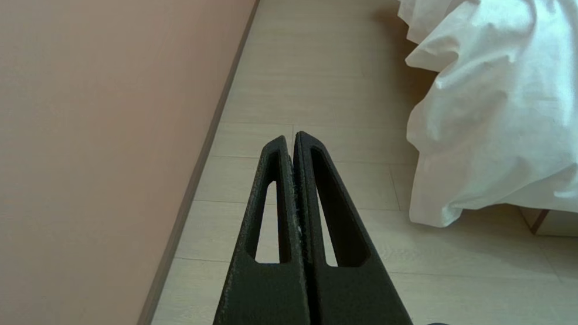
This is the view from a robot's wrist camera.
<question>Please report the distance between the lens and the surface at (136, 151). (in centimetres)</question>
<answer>roughly 68.1 cm</answer>
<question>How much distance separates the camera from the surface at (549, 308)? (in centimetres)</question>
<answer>roughly 82.1 cm</answer>
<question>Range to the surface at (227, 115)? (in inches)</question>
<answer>roughly 54.5 in</answer>
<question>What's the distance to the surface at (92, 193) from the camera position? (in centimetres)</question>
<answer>roughly 53.2 cm</answer>
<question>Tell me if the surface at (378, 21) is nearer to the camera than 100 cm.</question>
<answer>no</answer>
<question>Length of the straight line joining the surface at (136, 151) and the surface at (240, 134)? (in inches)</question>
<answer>roughly 24.6 in</answer>
